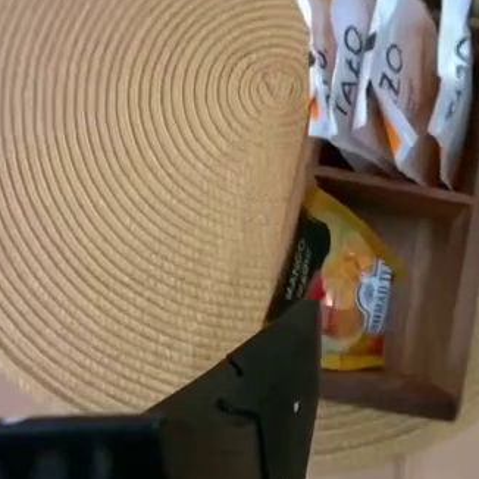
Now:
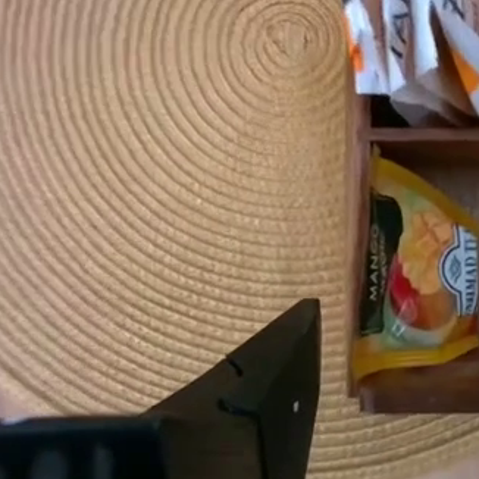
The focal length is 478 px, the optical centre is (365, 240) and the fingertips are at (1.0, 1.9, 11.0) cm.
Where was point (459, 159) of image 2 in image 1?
[391, 205]
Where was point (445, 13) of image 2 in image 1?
[380, 89]
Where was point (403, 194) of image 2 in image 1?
[335, 223]
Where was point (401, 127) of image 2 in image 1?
[343, 168]
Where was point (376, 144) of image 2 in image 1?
[317, 178]
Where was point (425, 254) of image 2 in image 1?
[345, 276]
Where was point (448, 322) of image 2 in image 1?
[354, 336]
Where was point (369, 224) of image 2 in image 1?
[297, 238]
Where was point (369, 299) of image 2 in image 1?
[284, 297]
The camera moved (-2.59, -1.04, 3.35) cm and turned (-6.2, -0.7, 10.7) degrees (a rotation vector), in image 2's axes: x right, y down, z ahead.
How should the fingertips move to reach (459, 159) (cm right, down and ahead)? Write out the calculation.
Match in image 1: (391, 205)
Lens distortion: small
Without the rotation = (391, 205) rotated by (6.2, 0.7, -10.7) degrees = (385, 148)
Parallax in x = 385 - 459 = -74 px
Pixels from centre = 385 - 365 = 20 px
Depth = (focal length * move right - pixels from centre * move ahead) / parallax = (478 * (-2.59) - 20 * 3.35) / (-74) = (-1238.02 - 67) / (-74) = -1305.02 / (-74) = 17.6 cm
Right of the camera = (x - centre x) * depth / focal length = (459 - 365) * 17.6 / 478 = 3.5 cm
Down from the camera = (y - centre y) * depth / focal length = (159 - 240) * 17.6 / 478 = -3.0 cm
From the fingertips = (right, down, depth) - fingertips = (3.5, -3.0, 17.6) - (1.0, 1.9, 11.0) = (2.5, -4.9, 6.6) cm
Between the fingers? no
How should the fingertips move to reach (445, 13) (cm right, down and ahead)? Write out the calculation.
Match in image 1: (380, 89)
Lens distortion: small
Without the rotation = (380, 89) rotated by (6.2, 0.7, -10.7) degrees = (352, 29)
Parallax in x = 352 - 445 = -93 px
Pixels from centre = 352 - 365 = -13 px
Depth = (focal length * move right - pixels from centre * move ahead) / parallax = (478 * (-2.59) - (-13) * 3.35) / (-93) = (-1238.02 - (-43.55)) / (-93) = -1194.47 / (-93) = 12.8 cm
Right of the camera = (x - centre x) * depth / focal length = (445 - 365) * 12.8 / 478 = 2.1 cm
Down from the camera = (y - centre y) * depth / focal length = (13 - 240) * 12.8 / 478 = -6.1 cm
From the fingertips = (right, down, depth) - fingertips = (2.1, -6.1, 12.8) - (1.0, 1.9, 11.0) = (1.1, -8.0, 1.8) cm
Between the fingers? no
